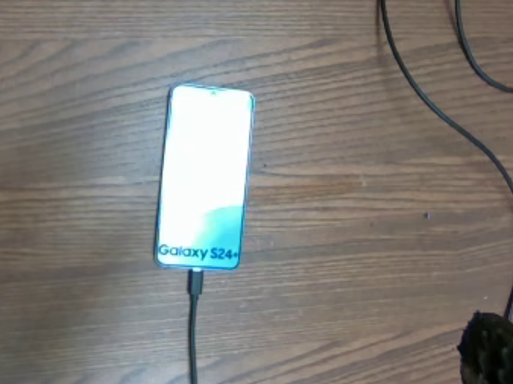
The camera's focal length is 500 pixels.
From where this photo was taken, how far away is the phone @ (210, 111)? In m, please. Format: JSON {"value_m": 0.435}
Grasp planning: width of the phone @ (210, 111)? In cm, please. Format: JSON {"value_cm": 7.5}
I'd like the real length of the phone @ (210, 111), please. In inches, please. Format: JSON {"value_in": 6.2}
